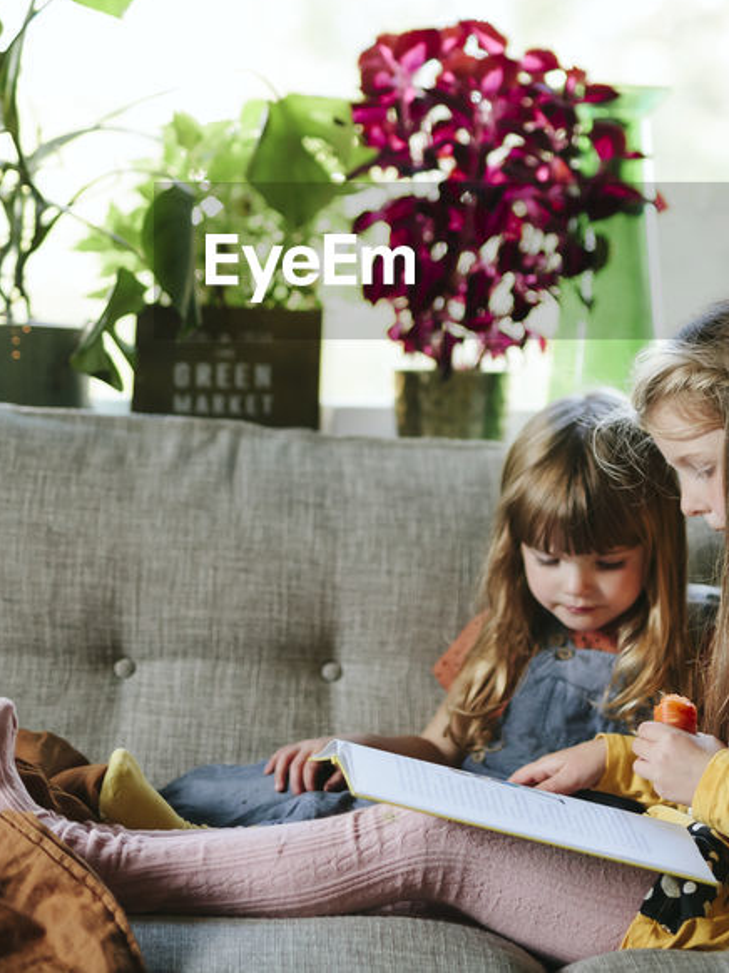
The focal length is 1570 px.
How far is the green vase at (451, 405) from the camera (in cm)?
205.5
